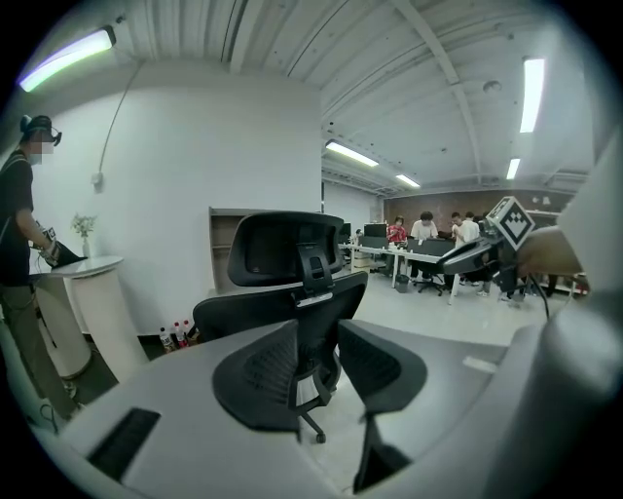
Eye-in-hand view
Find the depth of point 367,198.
17.4 feet.

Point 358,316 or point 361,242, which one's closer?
Point 358,316.

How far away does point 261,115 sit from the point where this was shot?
3.4 feet.

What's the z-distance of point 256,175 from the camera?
3.7 feet.

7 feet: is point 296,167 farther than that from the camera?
No.

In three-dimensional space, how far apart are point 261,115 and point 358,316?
8.4 feet.

